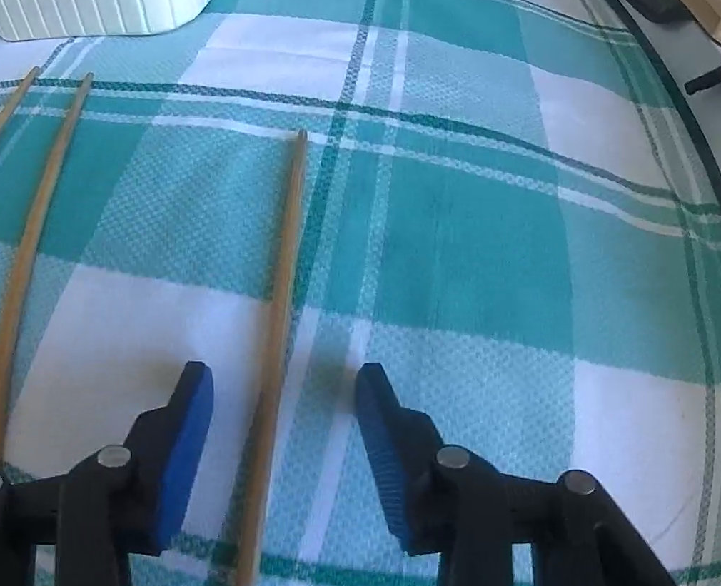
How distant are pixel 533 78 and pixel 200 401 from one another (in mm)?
227

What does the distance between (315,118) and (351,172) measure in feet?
0.107

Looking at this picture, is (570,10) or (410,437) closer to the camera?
(410,437)

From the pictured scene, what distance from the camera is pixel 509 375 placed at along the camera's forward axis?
13.6 cm

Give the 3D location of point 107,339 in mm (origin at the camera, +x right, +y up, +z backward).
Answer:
(-79, -16, -123)

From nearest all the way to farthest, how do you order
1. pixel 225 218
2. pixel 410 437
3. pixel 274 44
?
pixel 410 437
pixel 225 218
pixel 274 44

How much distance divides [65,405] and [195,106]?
13.3 centimetres

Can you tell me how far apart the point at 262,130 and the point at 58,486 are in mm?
150

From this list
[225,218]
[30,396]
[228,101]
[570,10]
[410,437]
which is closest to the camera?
[410,437]

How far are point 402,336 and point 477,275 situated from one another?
1.43 inches

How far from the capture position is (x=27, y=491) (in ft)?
0.197

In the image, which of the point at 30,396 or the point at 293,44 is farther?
the point at 293,44

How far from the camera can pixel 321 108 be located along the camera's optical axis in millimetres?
177

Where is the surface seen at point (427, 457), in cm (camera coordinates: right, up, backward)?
(1.4, -3.2, -8.2)

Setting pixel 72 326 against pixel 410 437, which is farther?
pixel 72 326

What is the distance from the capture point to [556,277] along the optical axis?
0.508ft

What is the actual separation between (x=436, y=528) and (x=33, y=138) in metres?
0.214

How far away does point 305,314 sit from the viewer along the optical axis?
13.7cm

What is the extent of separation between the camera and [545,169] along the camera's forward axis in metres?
0.178

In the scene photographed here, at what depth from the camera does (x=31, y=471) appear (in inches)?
3.91

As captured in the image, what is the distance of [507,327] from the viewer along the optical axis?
5.64 inches

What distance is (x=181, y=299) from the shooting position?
0.132 meters

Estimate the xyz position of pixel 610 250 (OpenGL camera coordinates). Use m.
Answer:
(0.107, 0.015, -0.164)
